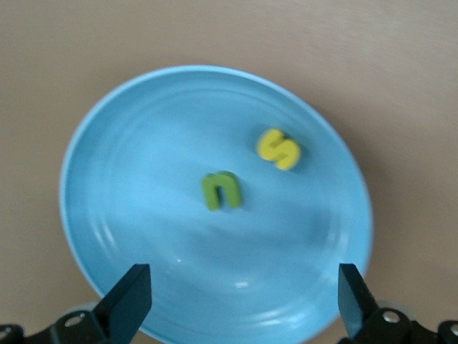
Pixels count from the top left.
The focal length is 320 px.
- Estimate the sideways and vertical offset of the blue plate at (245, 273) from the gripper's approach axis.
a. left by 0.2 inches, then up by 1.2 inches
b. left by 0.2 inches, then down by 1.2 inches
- b. left by 0.2 inches, then down by 1.2 inches
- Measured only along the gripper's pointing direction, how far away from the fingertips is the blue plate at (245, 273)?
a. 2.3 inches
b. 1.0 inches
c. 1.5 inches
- a. 2.3 inches
